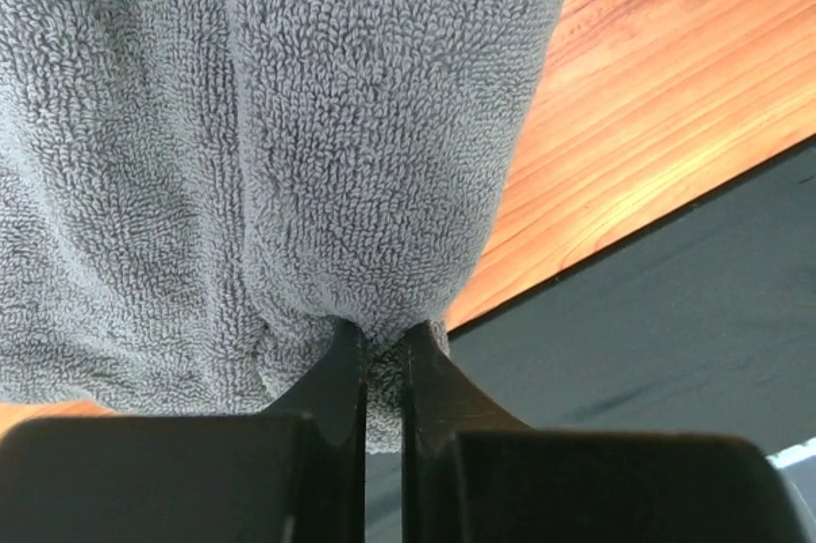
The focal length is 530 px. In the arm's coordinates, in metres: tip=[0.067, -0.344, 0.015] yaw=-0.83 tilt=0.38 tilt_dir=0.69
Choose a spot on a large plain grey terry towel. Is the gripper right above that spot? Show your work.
Large plain grey terry towel: at (181, 174)
Going straight down, the gripper lands at: (388, 289)
Offset right in the picture ≈ -0.051 m
Offset up in the picture ≈ 0.044 m
Picture right, in the arm's axes = (cos(yaw), sin(yaw)) = (cos(-0.83), sin(-0.83)) = (0.675, -0.738)
Picture up, in the arm's axes = (-sin(yaw), cos(yaw)) = (0.738, 0.675)
Move = offset right × picture right + offset up × picture up = -0.051 × (0.675, -0.738) + 0.044 × (0.738, 0.675) = (-0.002, 0.067) m
Goal = tip + move = (0.067, -0.344) + (-0.002, 0.067) = (0.065, -0.277) m
Distance to move = √((-0.002)² + 0.067²) = 0.067 m
Lined up (within 0.02 m)? 0.067 ≥ 0.02, so no
